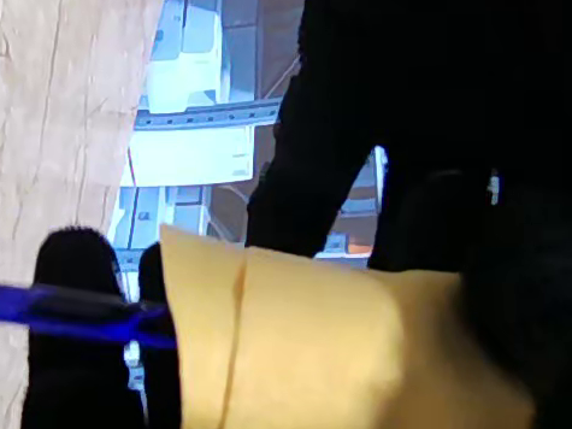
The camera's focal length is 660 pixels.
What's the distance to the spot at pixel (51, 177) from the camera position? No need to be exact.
About 44 cm.

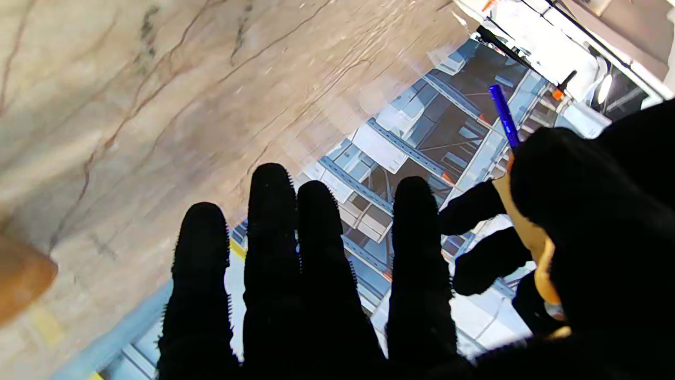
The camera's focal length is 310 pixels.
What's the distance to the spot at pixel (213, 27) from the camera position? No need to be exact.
About 16 cm.

